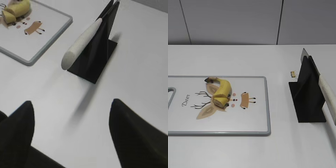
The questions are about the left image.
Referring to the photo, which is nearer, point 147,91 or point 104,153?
point 104,153

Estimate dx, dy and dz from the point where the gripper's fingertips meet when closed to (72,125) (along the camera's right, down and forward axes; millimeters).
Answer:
(-17, 64, 233)

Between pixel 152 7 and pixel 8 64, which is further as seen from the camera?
pixel 152 7

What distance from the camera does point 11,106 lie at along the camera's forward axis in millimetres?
359

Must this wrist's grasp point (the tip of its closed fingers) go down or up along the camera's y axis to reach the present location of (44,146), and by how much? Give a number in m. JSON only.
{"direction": "down", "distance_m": 0.097}

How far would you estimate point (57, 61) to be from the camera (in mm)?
439

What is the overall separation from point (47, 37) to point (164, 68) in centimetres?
32.6

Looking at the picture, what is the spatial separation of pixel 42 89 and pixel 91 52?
14.1 cm

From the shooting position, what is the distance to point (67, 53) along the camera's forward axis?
0.257 metres

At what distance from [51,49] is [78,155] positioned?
10.69 inches

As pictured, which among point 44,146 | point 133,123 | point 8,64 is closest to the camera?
point 133,123

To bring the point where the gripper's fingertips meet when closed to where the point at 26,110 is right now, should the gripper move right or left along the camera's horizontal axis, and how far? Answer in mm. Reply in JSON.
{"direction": "left", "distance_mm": 26}

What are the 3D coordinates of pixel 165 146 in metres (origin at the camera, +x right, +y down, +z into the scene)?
(0.031, 0.024, 0.070)

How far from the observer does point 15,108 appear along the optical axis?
0.358 metres

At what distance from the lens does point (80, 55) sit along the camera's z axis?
1.177 feet

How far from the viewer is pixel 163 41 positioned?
52.5cm

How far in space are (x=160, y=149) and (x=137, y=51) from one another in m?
0.458

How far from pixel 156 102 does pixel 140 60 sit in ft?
0.418

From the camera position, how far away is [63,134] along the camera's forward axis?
1.123 feet

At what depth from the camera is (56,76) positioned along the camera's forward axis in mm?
414

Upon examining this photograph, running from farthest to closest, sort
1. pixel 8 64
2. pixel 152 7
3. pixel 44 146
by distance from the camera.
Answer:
pixel 152 7 > pixel 8 64 > pixel 44 146

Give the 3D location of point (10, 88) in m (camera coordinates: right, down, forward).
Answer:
(-0.165, 0.011, 0.380)

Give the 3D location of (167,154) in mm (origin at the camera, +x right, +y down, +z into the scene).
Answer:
(29, 25, 64)

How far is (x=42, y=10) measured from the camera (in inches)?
20.73

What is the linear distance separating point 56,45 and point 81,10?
0.180 m

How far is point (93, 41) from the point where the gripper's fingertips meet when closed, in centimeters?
23.3
